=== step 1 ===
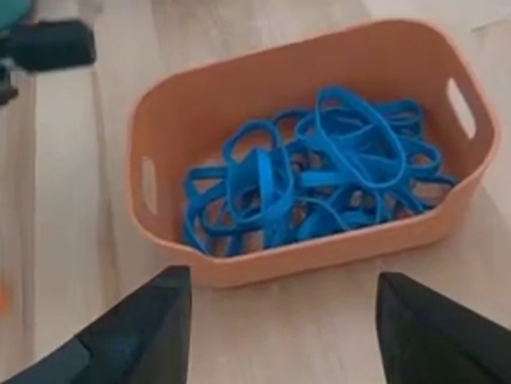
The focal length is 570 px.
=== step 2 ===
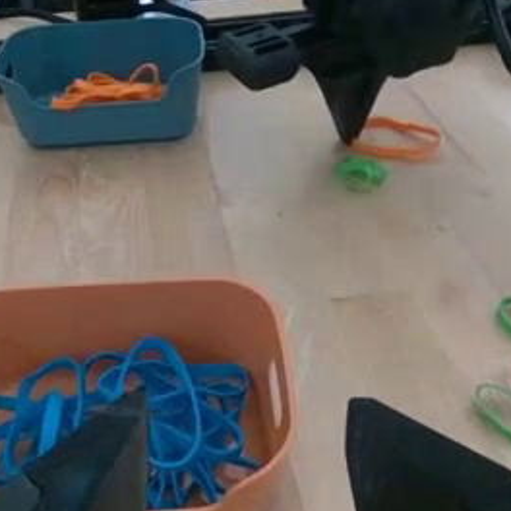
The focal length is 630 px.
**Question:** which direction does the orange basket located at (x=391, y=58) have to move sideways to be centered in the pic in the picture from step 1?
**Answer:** Left

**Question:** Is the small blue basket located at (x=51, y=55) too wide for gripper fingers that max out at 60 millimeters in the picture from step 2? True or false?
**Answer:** True

